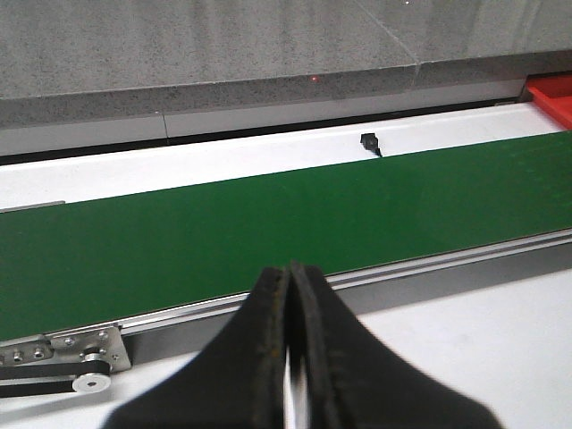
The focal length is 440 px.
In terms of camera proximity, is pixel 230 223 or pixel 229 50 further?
pixel 229 50

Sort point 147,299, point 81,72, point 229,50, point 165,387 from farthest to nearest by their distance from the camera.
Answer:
1. point 229,50
2. point 81,72
3. point 147,299
4. point 165,387

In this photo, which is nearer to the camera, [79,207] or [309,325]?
[309,325]

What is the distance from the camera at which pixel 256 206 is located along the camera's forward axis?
1.461 feet

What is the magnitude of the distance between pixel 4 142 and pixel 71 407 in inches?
15.03

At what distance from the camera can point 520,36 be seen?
0.724 m

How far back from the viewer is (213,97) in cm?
59.9

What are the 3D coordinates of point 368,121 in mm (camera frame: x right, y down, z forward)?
(131, -118, 704)

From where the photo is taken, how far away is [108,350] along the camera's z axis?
1.181ft

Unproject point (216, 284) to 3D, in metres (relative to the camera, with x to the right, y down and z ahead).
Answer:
(-0.060, 0.077, 0.374)

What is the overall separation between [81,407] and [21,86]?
407 mm

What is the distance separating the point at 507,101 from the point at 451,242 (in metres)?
0.452

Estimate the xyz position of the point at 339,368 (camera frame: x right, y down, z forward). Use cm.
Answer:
(0.8, 2.8, 7.0)

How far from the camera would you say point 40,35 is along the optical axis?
2.244ft

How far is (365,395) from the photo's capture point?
0.063m

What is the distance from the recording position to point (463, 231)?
425mm

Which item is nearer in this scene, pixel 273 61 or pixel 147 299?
pixel 147 299

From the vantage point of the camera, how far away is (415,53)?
667mm

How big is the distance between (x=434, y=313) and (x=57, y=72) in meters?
0.555

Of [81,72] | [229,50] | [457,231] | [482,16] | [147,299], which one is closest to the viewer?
[147,299]

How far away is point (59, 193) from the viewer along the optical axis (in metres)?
0.556

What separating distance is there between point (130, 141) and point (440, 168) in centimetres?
42.0

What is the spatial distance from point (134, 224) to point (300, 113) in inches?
13.07
